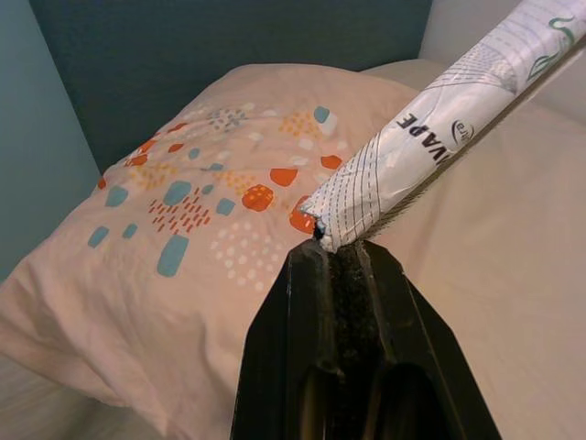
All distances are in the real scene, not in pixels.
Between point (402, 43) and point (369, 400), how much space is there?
41.62 inches

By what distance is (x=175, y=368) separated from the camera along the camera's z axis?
0.308 metres

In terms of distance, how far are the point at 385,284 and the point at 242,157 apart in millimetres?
342

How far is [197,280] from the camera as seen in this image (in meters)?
0.310

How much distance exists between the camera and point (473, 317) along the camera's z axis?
432 mm

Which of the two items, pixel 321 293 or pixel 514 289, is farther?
pixel 514 289

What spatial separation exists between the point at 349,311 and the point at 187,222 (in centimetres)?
29.0

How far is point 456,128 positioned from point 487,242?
496 millimetres

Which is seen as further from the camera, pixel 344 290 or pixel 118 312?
pixel 118 312

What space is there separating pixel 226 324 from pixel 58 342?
0.675 ft

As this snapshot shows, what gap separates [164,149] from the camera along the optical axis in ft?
1.434

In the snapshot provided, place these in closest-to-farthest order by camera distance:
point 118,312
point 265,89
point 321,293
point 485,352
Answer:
point 321,293 < point 118,312 < point 485,352 < point 265,89

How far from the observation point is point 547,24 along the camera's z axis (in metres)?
0.080

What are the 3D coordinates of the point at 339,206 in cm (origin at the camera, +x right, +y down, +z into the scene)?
(1.1, -0.2, 8.8)

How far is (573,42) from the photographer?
0.082 meters

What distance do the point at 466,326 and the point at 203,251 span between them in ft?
1.019

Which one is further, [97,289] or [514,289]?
[514,289]

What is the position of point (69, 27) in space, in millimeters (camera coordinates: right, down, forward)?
(-359, -298, 593)

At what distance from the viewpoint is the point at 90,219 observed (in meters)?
0.374

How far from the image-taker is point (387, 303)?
0.225 ft

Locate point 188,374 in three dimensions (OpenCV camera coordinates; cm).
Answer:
(-8.6, 13.2, 30.4)

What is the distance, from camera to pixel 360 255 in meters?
0.079

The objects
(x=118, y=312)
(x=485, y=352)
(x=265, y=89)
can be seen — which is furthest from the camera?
(x=265, y=89)
